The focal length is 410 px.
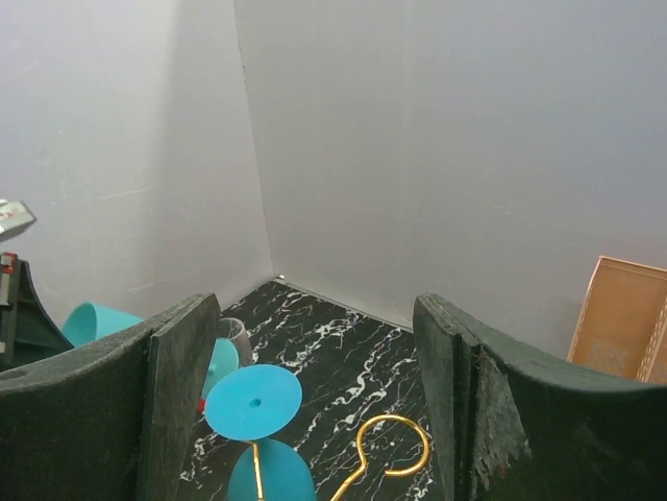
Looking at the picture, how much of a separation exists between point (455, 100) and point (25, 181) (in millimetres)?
680

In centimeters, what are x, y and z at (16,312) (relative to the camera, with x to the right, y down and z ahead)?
(-27.5, 5.0, 35.1)

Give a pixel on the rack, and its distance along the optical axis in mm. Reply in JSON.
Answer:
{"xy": [391, 450], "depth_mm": 608}

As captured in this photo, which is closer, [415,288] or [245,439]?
[245,439]

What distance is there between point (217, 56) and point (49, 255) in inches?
19.15

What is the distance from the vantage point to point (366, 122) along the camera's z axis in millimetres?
766

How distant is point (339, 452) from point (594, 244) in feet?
1.621

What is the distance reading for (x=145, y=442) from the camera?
9.1 centimetres

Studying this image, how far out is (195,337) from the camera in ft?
0.409

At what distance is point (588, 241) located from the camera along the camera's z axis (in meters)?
0.615

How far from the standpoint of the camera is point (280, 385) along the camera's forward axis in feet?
1.076

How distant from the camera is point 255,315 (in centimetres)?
93.2

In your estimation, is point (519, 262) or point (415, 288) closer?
point (519, 262)

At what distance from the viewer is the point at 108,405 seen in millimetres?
76

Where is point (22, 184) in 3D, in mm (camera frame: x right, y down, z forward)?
(-474, -106, 616)

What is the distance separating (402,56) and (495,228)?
12.82 inches

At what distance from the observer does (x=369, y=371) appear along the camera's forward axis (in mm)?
758

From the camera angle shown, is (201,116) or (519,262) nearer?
(519,262)
